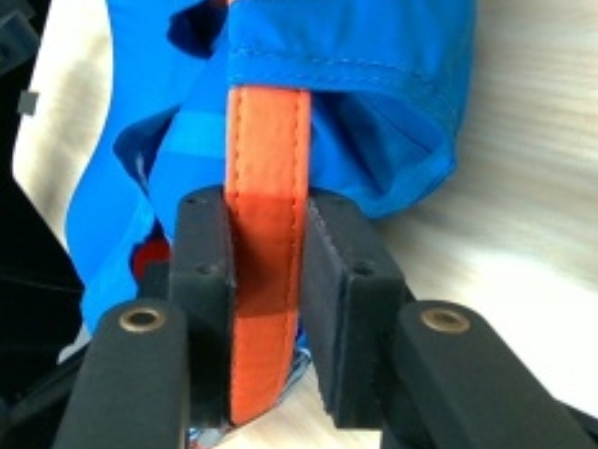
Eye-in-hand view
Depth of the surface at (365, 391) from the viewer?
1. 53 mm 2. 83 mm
2.
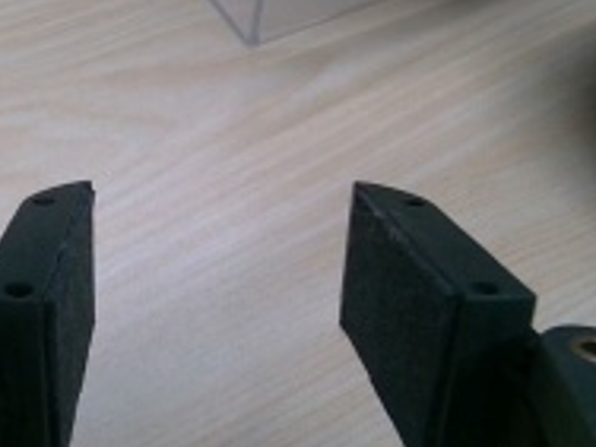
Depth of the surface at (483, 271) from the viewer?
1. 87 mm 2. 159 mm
1.
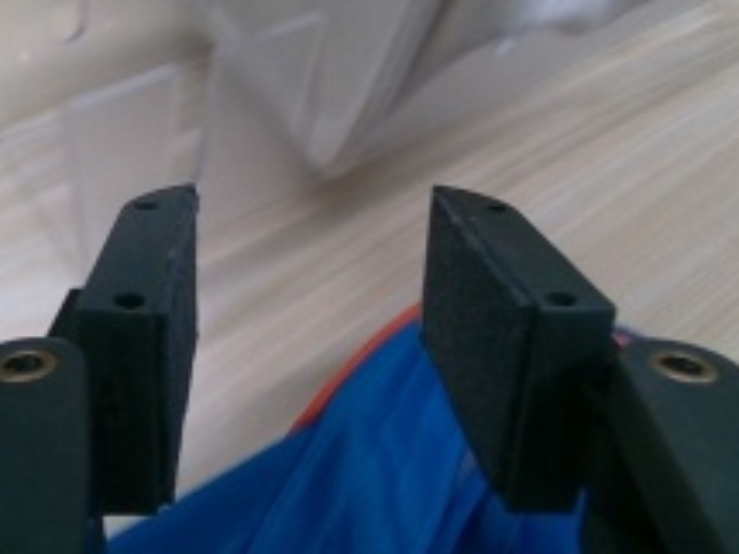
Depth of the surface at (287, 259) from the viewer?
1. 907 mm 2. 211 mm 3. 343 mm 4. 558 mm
2.
